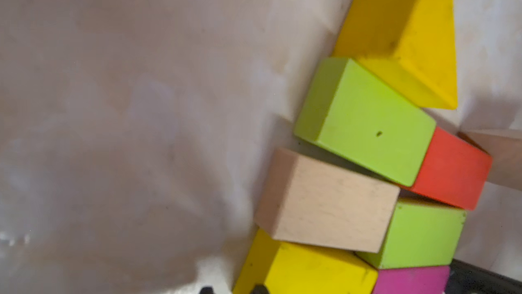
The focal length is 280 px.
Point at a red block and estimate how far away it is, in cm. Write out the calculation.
Pixel: (455, 167)
Opposite edges: (439, 201), (467, 142)
Apparent span = sqrt((467 - 439)^2 + (201 - 142)^2) = 65 px
Physical span ≈ 3.0 cm
Distance = focal length * physical span / apparent span = 280 * 3.0 / 65 = 12.9 cm
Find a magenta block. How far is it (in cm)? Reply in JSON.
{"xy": [408, 289], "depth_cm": 13.7}
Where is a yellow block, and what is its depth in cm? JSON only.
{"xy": [397, 28], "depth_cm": 8.6}
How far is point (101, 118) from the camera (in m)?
0.080
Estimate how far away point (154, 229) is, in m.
0.093
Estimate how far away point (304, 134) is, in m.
0.102
